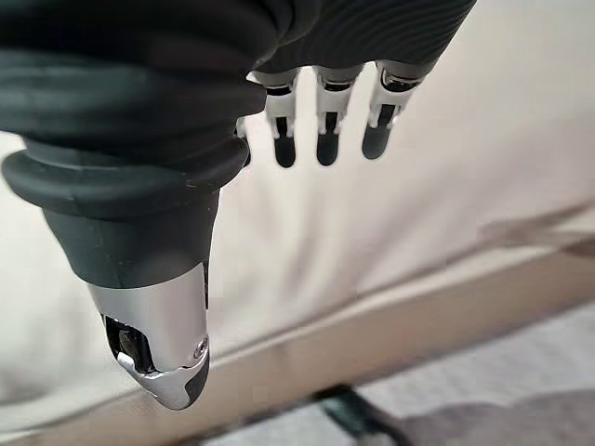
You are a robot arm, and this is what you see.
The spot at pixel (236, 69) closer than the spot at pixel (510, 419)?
yes
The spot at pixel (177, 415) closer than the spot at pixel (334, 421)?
yes
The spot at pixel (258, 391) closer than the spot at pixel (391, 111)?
no
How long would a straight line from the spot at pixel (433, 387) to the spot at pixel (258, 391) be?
35.3 centimeters
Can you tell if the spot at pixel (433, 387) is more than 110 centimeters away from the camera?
no
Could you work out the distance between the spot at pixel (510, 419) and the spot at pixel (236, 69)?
70.8 centimeters
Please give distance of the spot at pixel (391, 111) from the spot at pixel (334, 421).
59.3 centimeters
